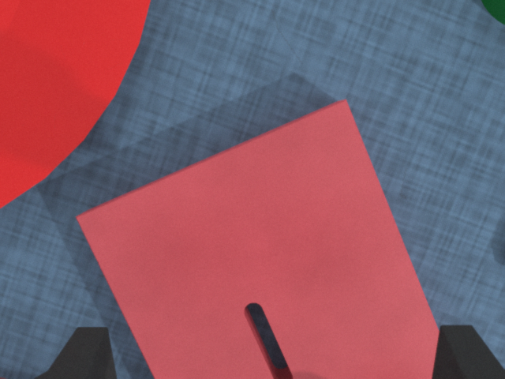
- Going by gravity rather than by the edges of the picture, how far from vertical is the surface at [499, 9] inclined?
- Around 2°
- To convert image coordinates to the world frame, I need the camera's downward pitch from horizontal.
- Around 82°
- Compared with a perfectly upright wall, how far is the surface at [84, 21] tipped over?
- Around 76°
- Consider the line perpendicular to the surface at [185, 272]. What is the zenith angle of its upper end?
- Around 0°
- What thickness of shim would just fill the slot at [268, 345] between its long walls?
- Around 0.8 centimetres
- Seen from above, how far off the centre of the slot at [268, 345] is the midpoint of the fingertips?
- Around 3.1 centimetres
